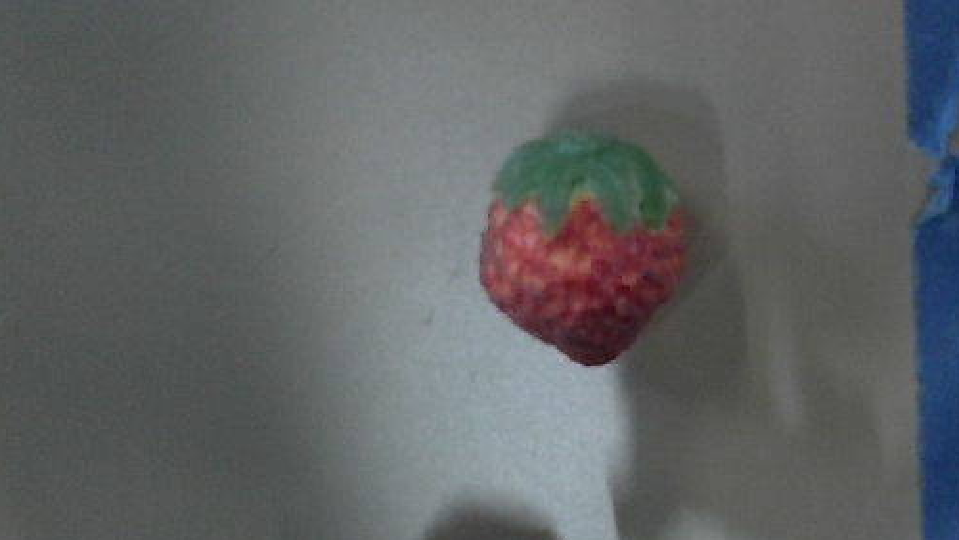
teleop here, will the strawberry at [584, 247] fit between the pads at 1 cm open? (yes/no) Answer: No.
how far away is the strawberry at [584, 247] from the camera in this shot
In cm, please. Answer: 12.3
